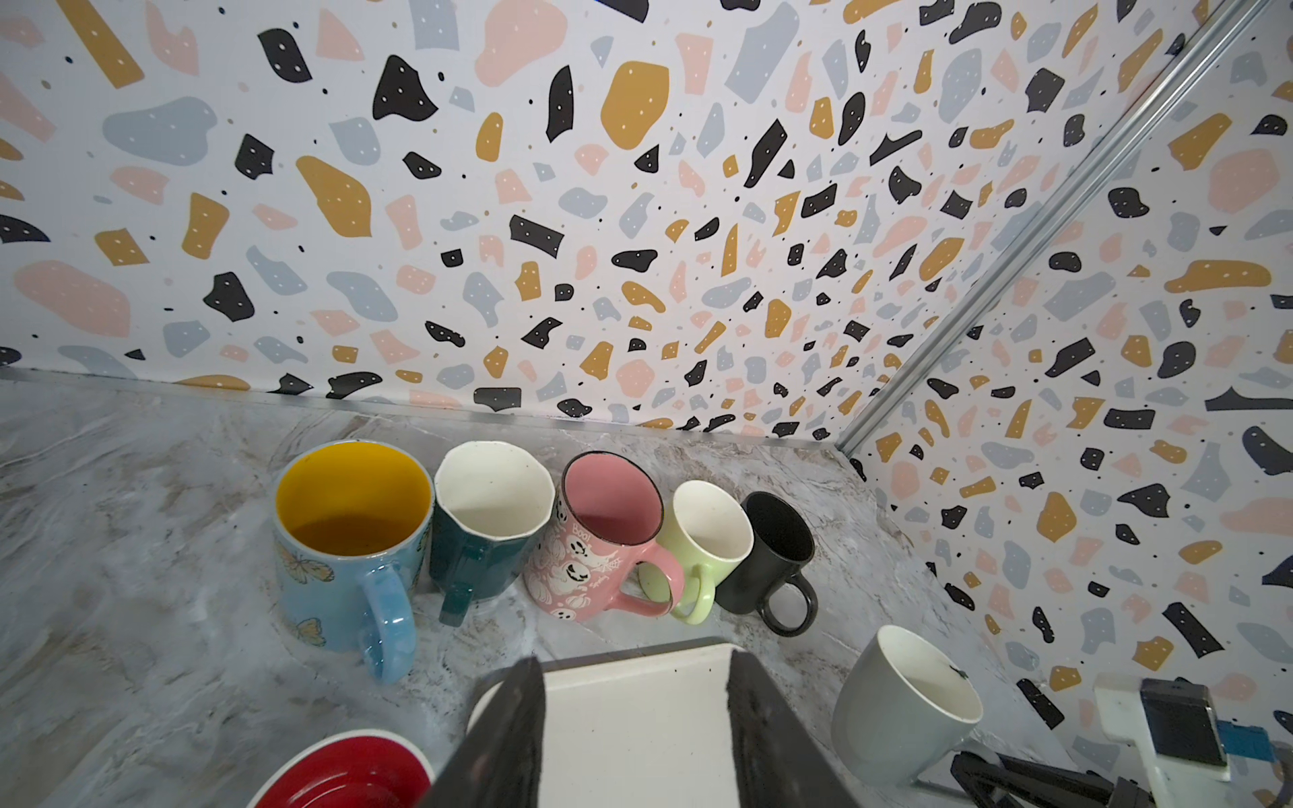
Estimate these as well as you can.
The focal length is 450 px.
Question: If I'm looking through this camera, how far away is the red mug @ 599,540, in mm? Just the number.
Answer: 325

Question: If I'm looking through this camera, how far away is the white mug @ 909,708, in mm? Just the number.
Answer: 332

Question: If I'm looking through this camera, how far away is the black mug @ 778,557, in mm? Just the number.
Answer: 423

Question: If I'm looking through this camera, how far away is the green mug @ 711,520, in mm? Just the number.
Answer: 448

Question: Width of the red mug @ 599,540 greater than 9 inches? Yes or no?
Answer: no

